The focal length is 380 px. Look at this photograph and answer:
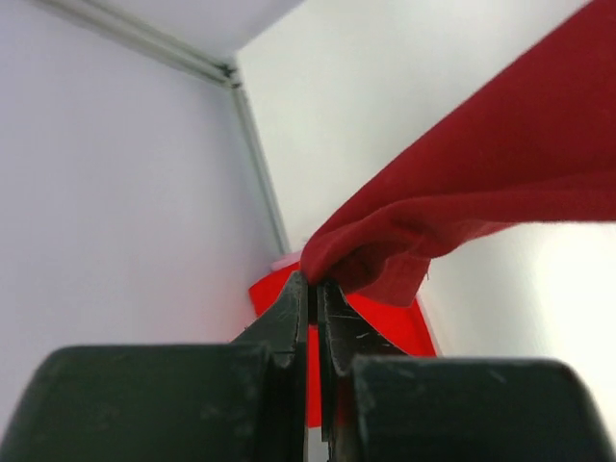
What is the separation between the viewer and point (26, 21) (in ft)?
1.381

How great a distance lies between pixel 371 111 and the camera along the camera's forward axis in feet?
1.683

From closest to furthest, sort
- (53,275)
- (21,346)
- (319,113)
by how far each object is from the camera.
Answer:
(21,346), (53,275), (319,113)

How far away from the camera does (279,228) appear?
61.1 cm

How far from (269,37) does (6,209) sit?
0.449m

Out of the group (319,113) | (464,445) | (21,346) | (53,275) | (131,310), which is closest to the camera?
(464,445)

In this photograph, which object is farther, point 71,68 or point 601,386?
point 71,68

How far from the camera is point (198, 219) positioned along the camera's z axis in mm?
540

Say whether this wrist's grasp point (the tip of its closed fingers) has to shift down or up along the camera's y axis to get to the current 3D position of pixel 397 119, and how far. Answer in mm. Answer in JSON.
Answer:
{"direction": "up", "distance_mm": 166}

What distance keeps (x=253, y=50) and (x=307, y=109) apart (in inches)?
6.25

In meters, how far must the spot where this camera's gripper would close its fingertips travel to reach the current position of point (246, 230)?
0.485

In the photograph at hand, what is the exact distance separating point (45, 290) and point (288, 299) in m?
0.342

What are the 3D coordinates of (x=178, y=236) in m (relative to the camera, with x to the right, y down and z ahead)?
(-0.179, 0.006, 0.499)

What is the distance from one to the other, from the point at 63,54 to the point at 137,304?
31.3cm

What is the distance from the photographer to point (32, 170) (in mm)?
372

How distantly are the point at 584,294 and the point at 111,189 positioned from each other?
0.537 meters

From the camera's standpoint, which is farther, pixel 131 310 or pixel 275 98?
pixel 275 98

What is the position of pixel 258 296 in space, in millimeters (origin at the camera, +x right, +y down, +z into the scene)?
(-81, 97, 560)

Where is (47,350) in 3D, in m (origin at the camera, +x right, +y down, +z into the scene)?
(-0.238, 0.107, 0.333)

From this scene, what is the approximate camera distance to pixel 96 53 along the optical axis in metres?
0.486

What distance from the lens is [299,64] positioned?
1.884ft

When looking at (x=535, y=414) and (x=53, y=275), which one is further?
(x=53, y=275)

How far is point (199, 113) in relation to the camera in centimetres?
62.2

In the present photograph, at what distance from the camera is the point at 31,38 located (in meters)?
0.419

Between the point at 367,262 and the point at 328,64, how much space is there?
47.6 cm

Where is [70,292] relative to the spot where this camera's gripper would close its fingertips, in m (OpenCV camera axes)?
(-0.239, 0.040, 0.216)

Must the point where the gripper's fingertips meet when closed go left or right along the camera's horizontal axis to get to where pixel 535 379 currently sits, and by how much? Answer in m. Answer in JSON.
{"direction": "right", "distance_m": 0.018}
